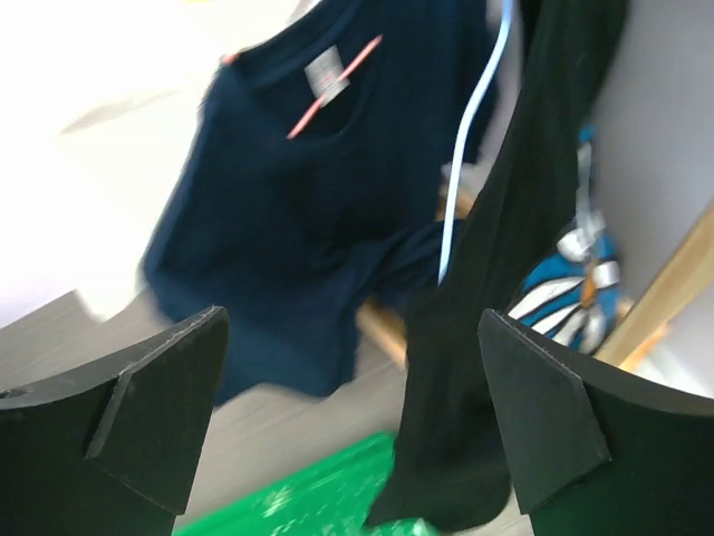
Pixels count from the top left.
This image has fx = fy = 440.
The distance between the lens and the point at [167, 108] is 40 centimeters.
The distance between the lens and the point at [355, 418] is 60 centimeters.
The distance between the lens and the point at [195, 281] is 30 centimeters.
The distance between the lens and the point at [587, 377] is 9 centimeters.
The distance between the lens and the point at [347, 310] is 46 centimeters.
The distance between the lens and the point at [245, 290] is 35 centimeters.
